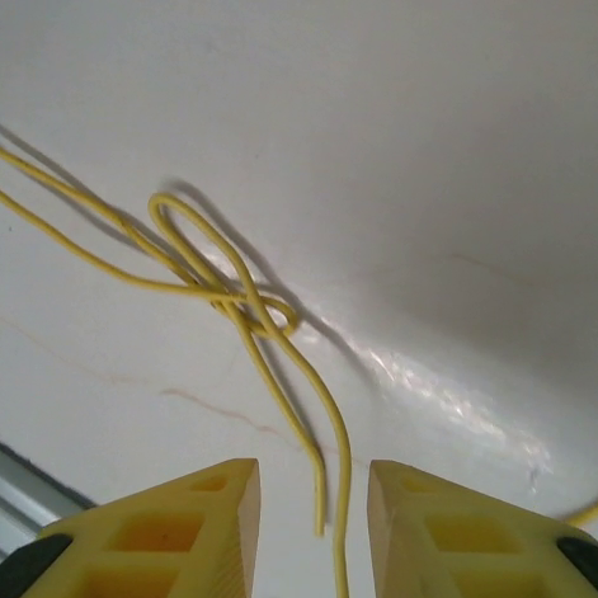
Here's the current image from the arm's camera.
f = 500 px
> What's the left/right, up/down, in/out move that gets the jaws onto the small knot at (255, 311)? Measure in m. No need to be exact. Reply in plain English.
0.02 m to the left, 0.01 m up and 0.06 m forward from the fingertips.
